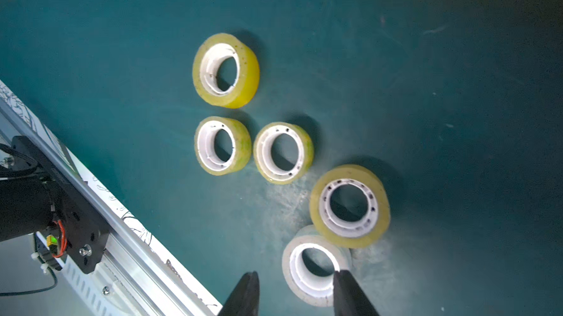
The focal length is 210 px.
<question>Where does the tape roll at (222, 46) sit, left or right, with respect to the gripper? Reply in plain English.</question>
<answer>From the hand's current position, the tape roll at (222, 46) is to the left.</answer>
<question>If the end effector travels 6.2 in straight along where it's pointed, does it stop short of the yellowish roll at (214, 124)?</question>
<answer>no</answer>
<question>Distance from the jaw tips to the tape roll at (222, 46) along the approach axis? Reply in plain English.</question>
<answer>The approach depth from the fingertips to the tape roll at (222, 46) is about 0.12 m.</answer>
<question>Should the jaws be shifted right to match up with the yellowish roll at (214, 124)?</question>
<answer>no</answer>
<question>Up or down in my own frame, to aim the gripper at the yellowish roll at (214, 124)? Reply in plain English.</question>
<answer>In the end effector's frame, pointing straight at the yellowish roll at (214, 124) requires the gripper to move up.</answer>
